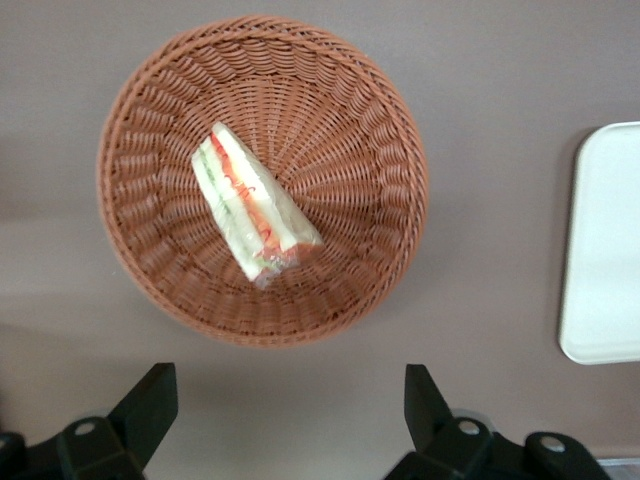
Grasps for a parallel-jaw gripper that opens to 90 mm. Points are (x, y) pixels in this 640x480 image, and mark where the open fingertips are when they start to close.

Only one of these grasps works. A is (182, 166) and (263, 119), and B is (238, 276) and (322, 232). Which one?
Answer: B

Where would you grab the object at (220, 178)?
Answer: [[213, 245], [291, 190]]

